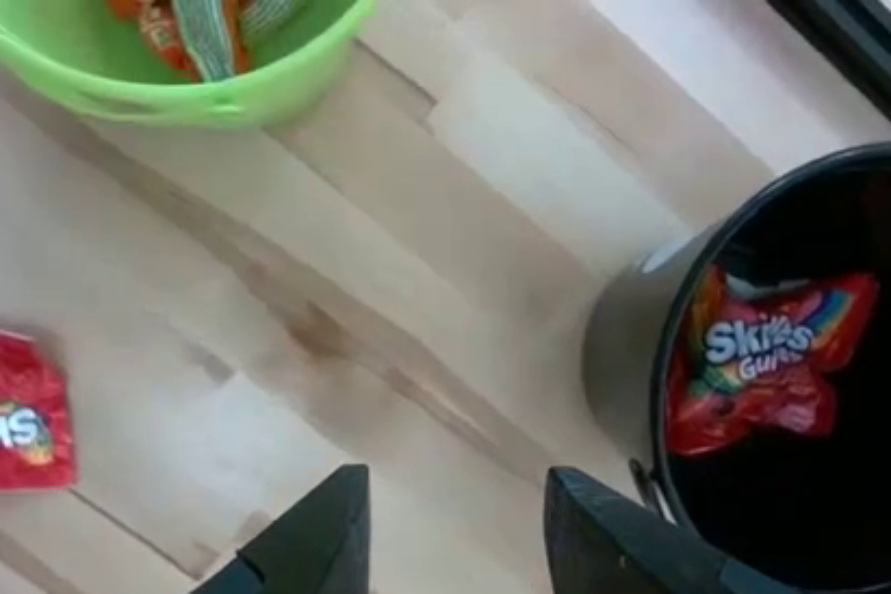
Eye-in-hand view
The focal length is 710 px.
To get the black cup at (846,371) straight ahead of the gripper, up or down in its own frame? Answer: down
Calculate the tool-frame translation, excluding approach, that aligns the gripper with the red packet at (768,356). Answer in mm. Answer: right 134 mm, down 32 mm
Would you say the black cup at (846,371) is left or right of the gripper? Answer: right
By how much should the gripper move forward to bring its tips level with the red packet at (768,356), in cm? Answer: ~17.3 cm
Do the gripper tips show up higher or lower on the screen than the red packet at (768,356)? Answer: lower
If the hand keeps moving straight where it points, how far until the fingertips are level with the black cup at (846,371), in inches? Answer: ~7.2 in
